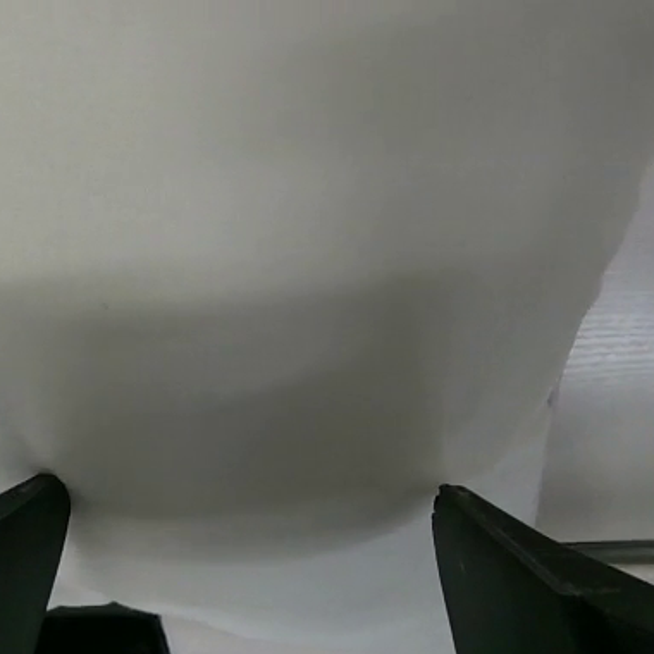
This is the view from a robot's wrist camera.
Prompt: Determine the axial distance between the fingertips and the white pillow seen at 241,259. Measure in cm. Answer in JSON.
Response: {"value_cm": 2.0}

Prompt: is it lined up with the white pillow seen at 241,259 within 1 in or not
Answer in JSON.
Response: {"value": false}

